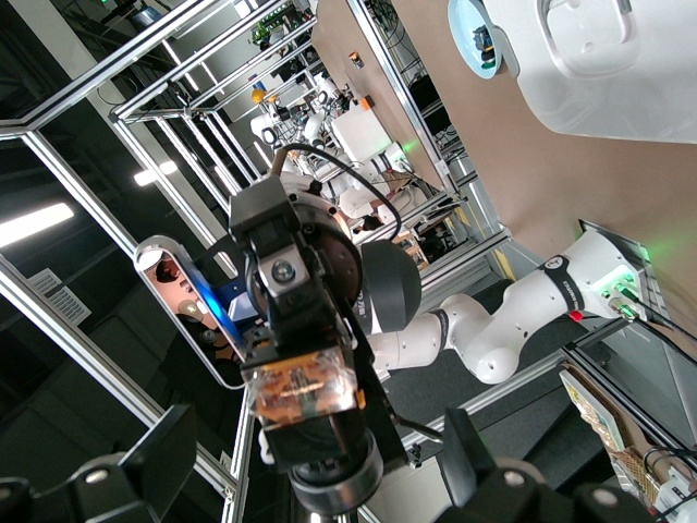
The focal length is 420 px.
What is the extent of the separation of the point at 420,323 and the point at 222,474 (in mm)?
747

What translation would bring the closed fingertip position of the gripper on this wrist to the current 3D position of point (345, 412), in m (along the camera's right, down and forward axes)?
(0.009, 0.000, 0.006)

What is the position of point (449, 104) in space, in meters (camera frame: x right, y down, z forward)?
(0.316, -0.513, 1.354)

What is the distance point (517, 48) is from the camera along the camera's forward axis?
0.495 meters

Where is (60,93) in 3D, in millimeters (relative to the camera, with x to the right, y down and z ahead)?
(-846, -495, 1214)

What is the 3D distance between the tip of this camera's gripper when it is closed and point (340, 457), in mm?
20

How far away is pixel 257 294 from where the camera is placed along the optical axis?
22.4 centimetres

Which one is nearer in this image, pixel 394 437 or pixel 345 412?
pixel 345 412

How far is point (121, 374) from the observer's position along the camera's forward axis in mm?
1016

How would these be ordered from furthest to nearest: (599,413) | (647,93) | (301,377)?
(599,413) > (647,93) > (301,377)

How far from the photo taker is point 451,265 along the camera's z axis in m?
1.612

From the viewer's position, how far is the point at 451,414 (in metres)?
0.140

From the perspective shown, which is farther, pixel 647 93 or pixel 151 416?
pixel 151 416

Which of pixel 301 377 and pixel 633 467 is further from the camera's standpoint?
pixel 633 467

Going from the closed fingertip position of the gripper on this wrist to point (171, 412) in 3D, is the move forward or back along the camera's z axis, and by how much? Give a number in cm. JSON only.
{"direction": "back", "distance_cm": 2.4}

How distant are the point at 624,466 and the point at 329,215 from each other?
1923mm

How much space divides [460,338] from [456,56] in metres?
0.714

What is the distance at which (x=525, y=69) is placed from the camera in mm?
505

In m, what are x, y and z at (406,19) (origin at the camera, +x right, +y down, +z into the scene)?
(0.166, -0.731, 1.253)

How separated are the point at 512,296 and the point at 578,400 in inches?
45.97

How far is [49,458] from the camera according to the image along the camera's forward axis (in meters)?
2.327

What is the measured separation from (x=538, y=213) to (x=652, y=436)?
89.0 centimetres

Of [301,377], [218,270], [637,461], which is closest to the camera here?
[301,377]

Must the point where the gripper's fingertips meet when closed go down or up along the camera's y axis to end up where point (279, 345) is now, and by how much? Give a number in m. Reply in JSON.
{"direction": "up", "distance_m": 0.027}

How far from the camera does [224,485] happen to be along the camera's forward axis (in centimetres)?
117.4

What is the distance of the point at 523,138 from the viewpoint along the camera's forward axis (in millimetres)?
999

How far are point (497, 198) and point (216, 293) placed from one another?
4.355ft
